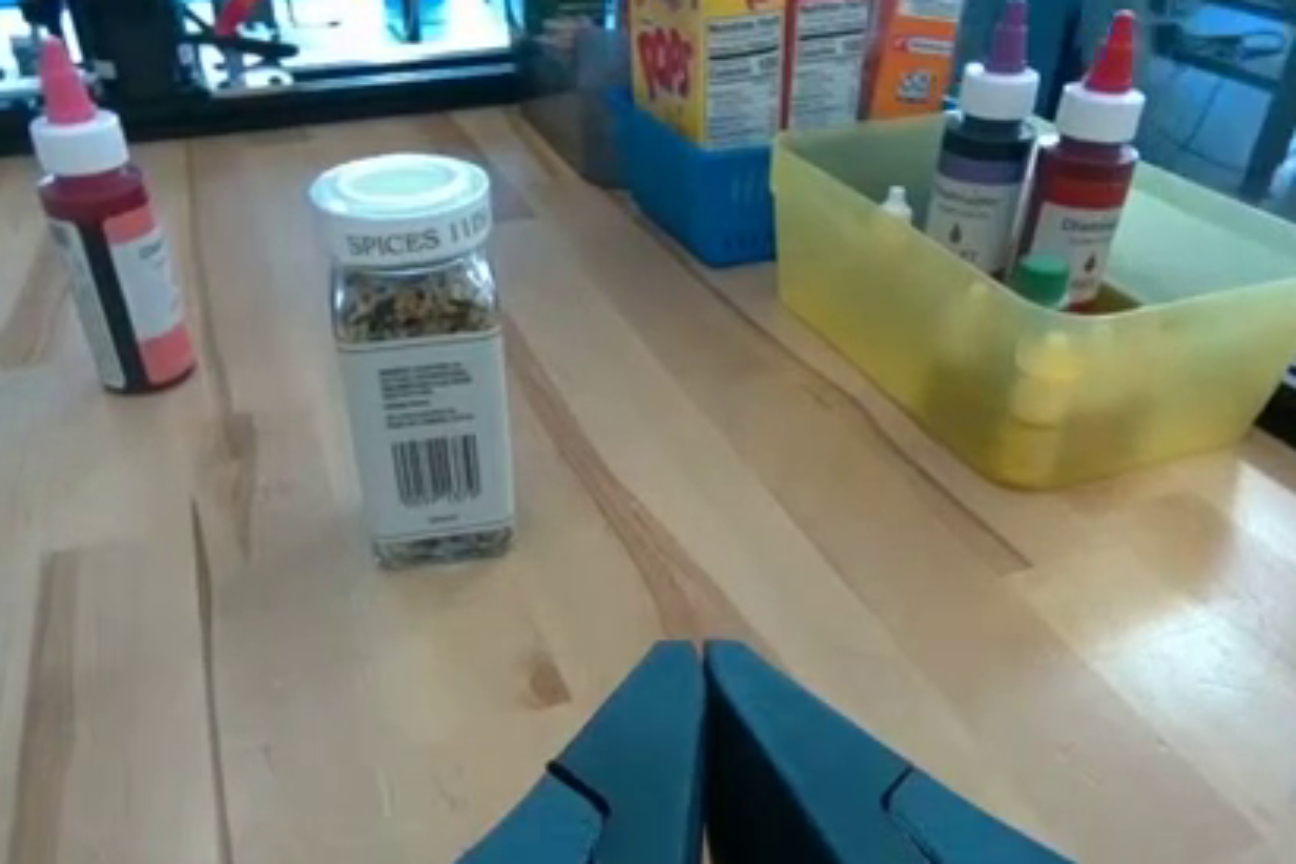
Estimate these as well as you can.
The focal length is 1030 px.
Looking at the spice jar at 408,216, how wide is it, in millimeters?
About 40 millimeters
